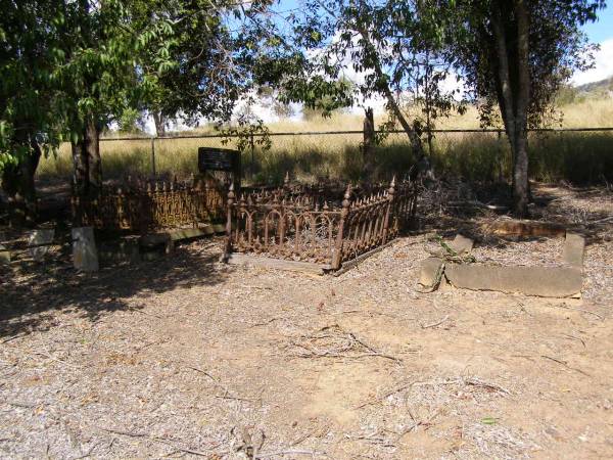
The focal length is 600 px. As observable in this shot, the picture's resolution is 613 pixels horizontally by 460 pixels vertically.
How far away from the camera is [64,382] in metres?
4.59

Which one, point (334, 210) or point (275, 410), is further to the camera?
point (334, 210)

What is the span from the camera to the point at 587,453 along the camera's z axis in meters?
3.52

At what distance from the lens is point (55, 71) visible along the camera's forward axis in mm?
4832

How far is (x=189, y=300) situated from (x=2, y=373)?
219 cm

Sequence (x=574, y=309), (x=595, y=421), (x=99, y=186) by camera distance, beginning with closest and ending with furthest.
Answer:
(x=595, y=421), (x=574, y=309), (x=99, y=186)

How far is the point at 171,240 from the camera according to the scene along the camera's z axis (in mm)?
8836

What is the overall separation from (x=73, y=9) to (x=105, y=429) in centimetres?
384

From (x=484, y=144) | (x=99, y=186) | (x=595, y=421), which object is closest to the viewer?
(x=595, y=421)

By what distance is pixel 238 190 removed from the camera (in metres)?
10.7

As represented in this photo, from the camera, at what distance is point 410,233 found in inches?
376

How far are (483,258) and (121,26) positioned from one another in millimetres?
4779

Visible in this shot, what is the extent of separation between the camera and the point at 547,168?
1548 cm

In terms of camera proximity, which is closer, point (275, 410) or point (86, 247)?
point (275, 410)

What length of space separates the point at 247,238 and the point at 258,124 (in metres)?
2.86

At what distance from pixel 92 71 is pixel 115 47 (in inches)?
12.2

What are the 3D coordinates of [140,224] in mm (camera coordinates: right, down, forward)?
(-2612, -88, 9516)

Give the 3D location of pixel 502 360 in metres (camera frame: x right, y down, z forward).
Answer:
(1.54, 1.03, 4.76)

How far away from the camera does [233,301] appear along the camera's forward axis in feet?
21.5

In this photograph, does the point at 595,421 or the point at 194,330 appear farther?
the point at 194,330

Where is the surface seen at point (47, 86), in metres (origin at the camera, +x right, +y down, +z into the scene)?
(-2.15, -1.19, 5.03)

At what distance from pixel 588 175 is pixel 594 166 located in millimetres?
283

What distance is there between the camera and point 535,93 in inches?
513
